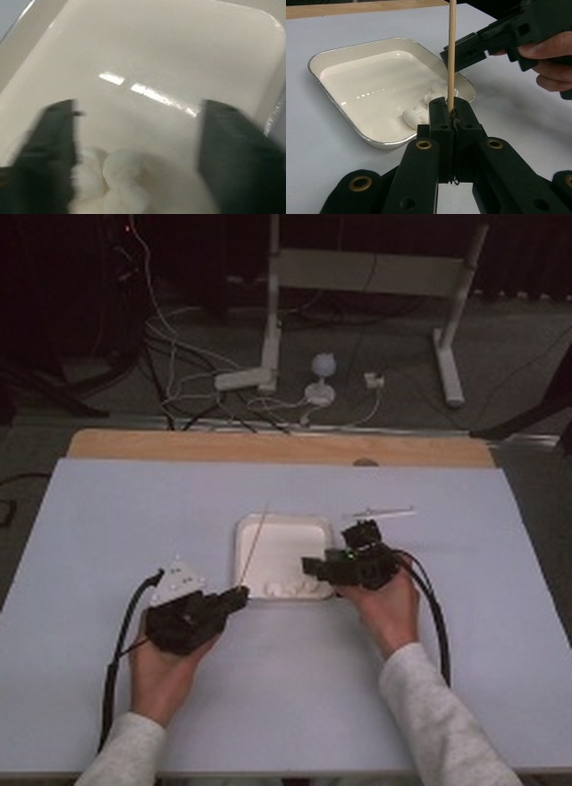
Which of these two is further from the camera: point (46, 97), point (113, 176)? Point (46, 97).
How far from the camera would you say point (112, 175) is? 0.147 m.
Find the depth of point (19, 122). 0.173 m.
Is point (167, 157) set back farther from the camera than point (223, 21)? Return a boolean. False
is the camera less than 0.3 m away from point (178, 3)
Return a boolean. True
